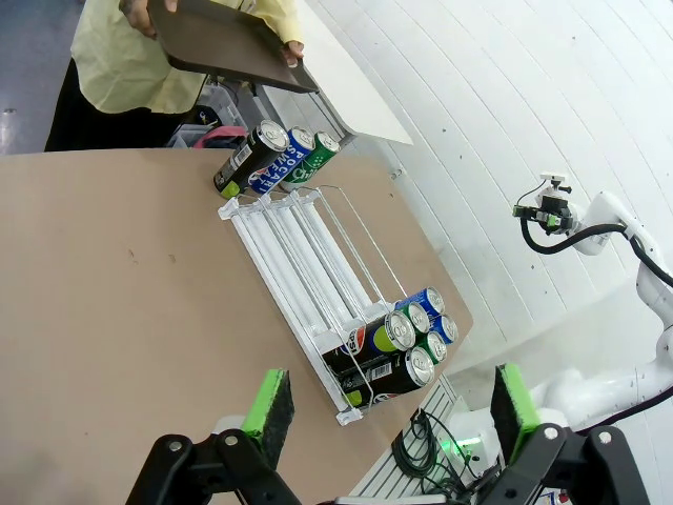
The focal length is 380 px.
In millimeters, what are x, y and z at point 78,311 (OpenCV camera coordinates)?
(-278, 59, 344)

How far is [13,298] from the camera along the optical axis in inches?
11.43

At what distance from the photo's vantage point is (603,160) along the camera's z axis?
147.5 cm

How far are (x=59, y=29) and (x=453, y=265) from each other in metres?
2.702

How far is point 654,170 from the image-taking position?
133.0cm

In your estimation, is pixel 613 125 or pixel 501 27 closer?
pixel 613 125

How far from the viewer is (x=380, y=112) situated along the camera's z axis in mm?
1553

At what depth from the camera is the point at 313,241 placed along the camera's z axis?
69.5 centimetres

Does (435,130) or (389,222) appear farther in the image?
(435,130)

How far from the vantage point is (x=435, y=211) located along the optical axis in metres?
2.034

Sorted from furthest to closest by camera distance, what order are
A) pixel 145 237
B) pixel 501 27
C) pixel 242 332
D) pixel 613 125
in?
pixel 501 27, pixel 613 125, pixel 242 332, pixel 145 237

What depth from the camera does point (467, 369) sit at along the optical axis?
6.835ft

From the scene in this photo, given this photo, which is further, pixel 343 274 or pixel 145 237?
pixel 343 274

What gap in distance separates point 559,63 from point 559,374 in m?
1.536

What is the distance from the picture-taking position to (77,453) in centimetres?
27.1

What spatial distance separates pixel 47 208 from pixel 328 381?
453 mm

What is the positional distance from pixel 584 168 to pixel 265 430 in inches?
76.34

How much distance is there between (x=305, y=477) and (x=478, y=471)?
70.2cm

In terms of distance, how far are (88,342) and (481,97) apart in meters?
1.963

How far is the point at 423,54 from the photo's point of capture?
1.870 meters

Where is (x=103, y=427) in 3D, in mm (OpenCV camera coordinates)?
(-234, 171, 306)

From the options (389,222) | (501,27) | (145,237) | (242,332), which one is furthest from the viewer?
(501,27)

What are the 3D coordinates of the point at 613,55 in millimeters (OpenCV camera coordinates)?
(1383, -1006, 1337)
